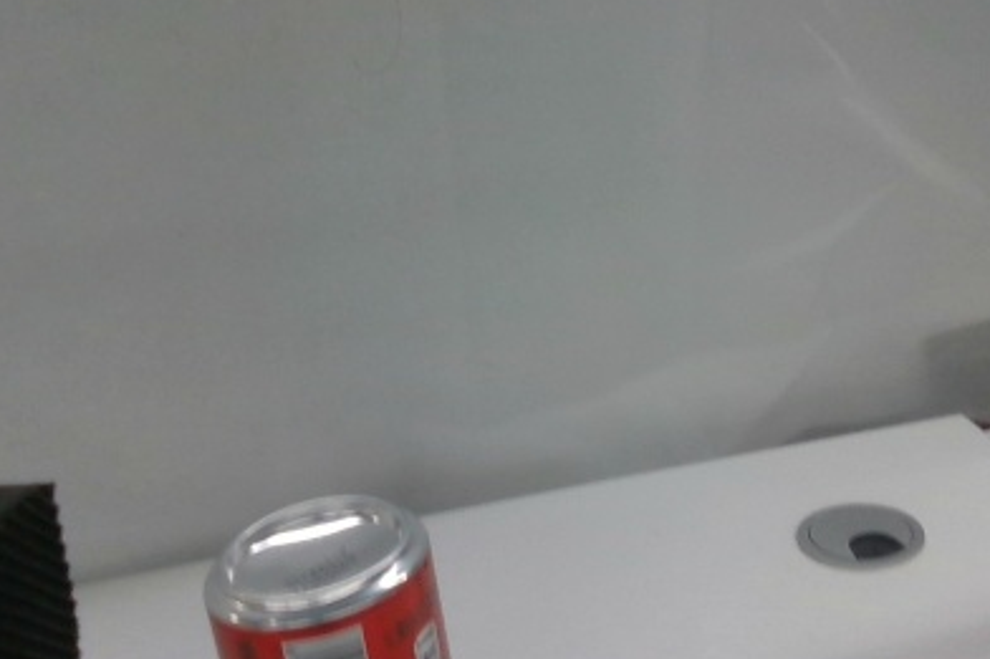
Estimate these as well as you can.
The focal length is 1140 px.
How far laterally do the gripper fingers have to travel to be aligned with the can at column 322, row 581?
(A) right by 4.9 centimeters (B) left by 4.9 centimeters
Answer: (B)
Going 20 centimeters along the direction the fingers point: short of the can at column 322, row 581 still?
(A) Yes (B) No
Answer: (B)
